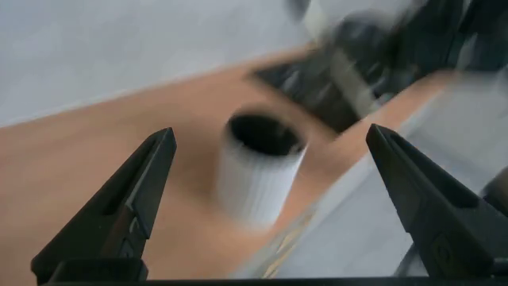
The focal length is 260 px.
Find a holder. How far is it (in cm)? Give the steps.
Pixel: (255, 183)
Edge pixels: (220, 152), (292, 182)
Apparent size = √((292 - 220)² + (182 - 152)²) = 78 px
True size ≈ 13.4 cm
Distance = focal length × true size / apparent size = 260 × 13.4 / 78 = 44.7 cm
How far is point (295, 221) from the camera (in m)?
0.588
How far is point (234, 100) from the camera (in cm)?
89.1
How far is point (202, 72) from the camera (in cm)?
97.2
